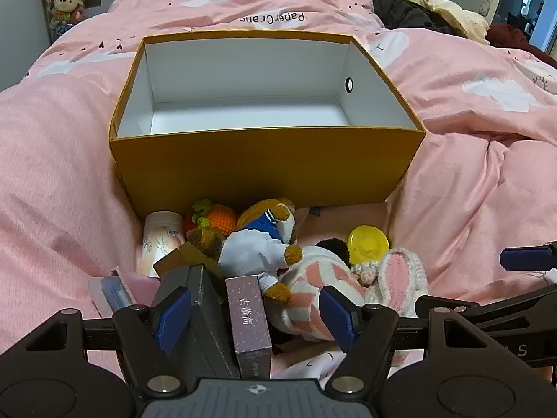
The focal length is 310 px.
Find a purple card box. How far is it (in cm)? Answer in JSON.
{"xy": [249, 323], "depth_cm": 19.6}
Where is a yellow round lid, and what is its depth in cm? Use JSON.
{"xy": [367, 243], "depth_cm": 32.9}
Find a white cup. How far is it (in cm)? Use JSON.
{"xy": [161, 241], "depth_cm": 30.2}
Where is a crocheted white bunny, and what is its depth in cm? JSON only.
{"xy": [398, 278], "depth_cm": 22.9}
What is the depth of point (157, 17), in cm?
62.1
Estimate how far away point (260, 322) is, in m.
0.198
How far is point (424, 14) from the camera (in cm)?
81.1
